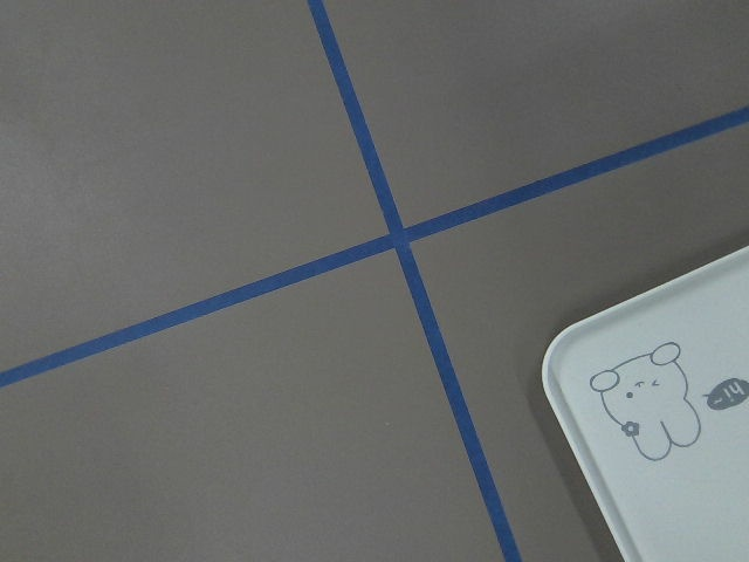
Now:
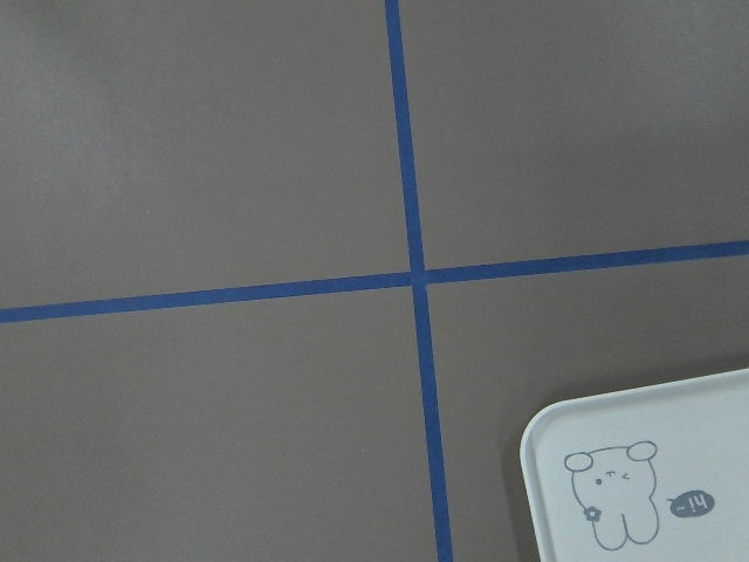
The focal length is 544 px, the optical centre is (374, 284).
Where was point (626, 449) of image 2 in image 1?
[649, 355]
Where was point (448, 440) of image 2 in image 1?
[469, 392]
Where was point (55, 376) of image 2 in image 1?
[63, 428]
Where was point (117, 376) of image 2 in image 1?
[124, 412]
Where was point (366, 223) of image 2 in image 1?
[333, 196]
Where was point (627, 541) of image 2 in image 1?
[672, 447]
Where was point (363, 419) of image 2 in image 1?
[379, 393]
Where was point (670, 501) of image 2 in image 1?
[705, 397]
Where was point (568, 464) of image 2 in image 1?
[594, 385]
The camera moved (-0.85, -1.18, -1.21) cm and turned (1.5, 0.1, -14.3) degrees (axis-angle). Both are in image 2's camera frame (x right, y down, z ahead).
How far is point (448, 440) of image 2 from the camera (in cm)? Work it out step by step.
In image 1: (469, 392)
Lens distortion: small
Corrected for the turn = (469, 392) rotated by (-1.5, -0.1, 14.3) degrees = (437, 427)
Disparity in y = 427 − 440 = -13 px
Pixels from centre = 427 − 284 = 143 px
Depth = (focal length × move down − pixels from centre × move ahead) ÷ disparity = (544 × (-1.18) − 143 × (-1.21)) ÷ (-13) = (-641.92 − (-173.03)) ÷ (-13) = -468.89 ÷ (-13) = 36.1 cm
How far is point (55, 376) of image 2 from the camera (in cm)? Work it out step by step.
In image 1: (63, 428)
Lens distortion: small
Corrected for the turn = (63, 428) rotated by (-1.5, -0.1, 14.3) degrees = (32, 361)
Disparity in x = 32 − 55 = -23 px
Pixels from centre = 32 − 374 = -342 px
Depth = (focal length × move right − pixels from centre × move ahead) ÷ disparity = (544 × (-0.85) − (-342) × (-1.21)) ÷ (-23) = (-462.4 − 413.82) ÷ (-23) = -876.22 ÷ (-23) = 38.1 cm
